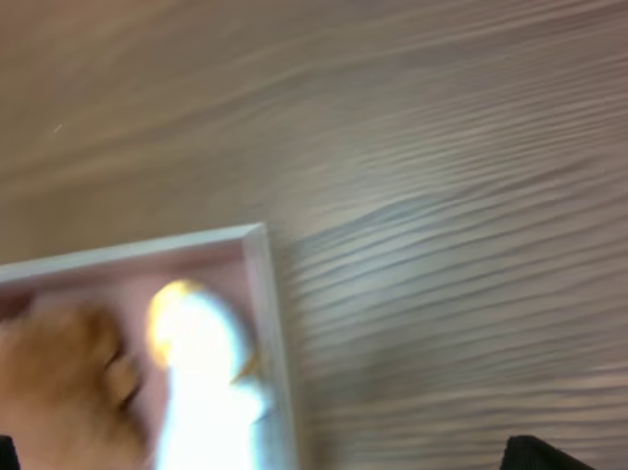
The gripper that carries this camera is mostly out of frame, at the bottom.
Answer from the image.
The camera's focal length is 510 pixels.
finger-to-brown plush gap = 0.218 m
